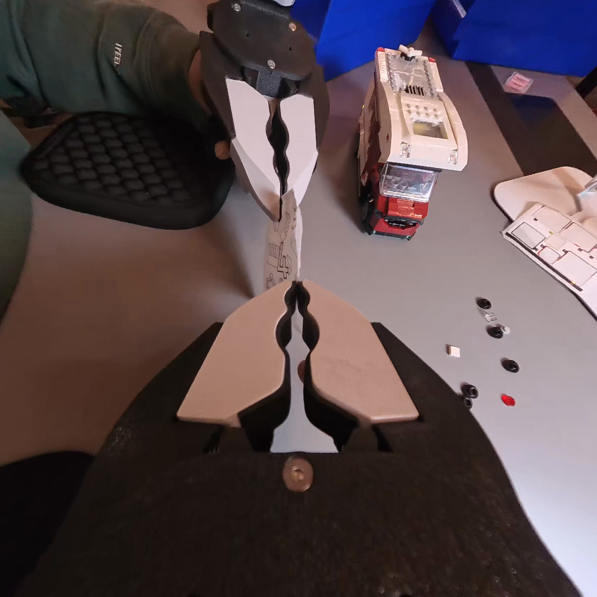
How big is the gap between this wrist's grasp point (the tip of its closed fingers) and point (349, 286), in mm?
103

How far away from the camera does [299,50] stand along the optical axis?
0.594 ft

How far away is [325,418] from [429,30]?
0.730 m

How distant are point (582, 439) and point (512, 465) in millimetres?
70

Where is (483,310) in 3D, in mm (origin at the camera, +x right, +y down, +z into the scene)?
(177, 11, 240)

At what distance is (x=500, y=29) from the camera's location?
1.317ft

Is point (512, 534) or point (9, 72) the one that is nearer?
point (512, 534)

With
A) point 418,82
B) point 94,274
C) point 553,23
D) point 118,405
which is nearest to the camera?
point 118,405

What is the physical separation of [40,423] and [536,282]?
441 millimetres

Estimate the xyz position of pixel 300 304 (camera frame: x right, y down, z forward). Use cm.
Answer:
(0.1, 0.3, 12.1)

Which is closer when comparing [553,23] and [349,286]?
[349,286]

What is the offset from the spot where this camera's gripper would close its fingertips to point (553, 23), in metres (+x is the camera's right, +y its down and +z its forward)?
(0.400, -0.424, 0.249)

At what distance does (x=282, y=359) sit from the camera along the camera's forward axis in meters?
0.080

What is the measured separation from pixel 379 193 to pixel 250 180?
128 millimetres

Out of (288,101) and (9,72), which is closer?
(288,101)

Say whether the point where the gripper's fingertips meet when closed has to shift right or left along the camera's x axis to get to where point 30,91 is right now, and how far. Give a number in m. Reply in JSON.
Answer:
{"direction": "left", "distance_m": 0.280}

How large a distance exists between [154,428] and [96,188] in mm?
255

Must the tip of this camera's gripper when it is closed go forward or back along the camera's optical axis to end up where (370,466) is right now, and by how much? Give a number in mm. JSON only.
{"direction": "back", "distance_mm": 94}

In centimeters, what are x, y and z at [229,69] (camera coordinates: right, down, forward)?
(-4.5, -14.9, 16.3)

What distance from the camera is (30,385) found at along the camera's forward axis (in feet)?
0.573

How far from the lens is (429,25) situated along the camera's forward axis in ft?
1.613

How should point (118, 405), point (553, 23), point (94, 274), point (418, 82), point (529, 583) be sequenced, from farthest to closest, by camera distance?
point (553, 23) → point (418, 82) → point (94, 274) → point (118, 405) → point (529, 583)

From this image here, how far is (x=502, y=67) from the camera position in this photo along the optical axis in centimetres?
45.2

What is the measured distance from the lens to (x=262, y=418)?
6.9 centimetres

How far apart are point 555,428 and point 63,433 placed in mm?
364

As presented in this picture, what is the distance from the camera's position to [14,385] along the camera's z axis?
0.174m

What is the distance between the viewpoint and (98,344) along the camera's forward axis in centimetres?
19.1
